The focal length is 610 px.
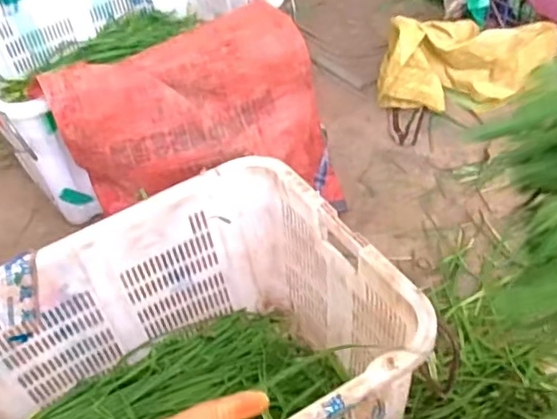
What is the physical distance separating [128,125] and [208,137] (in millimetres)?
170

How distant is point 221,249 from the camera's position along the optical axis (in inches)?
42.98

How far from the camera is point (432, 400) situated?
102.6 centimetres

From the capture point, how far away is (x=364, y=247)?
33.32 inches

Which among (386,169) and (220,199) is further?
(386,169)

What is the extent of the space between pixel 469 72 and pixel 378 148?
0.326 m

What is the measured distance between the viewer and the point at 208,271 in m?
1.123

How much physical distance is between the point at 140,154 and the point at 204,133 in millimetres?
142

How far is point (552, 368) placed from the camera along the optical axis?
3.458 feet

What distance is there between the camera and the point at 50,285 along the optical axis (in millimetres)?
942

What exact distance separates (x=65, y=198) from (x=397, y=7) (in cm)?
135.6

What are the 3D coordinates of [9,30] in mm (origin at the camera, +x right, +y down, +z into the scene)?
(-657, -430, 1544)

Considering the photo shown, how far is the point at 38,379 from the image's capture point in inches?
40.59

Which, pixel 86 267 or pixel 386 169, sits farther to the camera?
pixel 386 169

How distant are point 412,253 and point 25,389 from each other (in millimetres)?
833

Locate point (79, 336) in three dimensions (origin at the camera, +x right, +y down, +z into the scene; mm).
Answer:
(-348, 223, 1040)

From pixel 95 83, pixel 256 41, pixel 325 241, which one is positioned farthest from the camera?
pixel 256 41

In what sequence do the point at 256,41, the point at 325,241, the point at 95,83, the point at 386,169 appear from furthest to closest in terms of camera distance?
the point at 386,169 → the point at 256,41 → the point at 95,83 → the point at 325,241

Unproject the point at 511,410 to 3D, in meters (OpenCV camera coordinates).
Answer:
(0.387, 0.334, 0.981)

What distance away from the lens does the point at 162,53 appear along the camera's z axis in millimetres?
1241

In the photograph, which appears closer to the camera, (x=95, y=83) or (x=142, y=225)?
(x=142, y=225)

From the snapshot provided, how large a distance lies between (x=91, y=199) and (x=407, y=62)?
84.1cm

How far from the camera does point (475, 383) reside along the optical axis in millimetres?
1048
